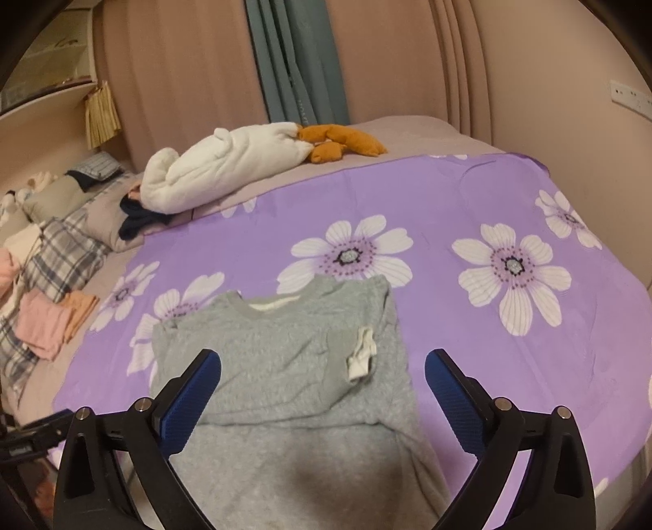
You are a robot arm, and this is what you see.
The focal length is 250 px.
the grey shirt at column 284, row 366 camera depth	27.4 centimeters.
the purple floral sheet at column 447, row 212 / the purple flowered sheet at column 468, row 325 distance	28.8 centimeters.
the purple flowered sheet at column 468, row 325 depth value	27.5 centimeters.
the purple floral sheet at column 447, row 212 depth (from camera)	46.9 centimeters.
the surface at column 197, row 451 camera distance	20.7 centimeters.
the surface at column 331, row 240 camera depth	48.2 centimeters.
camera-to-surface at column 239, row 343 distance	31.0 centimeters.
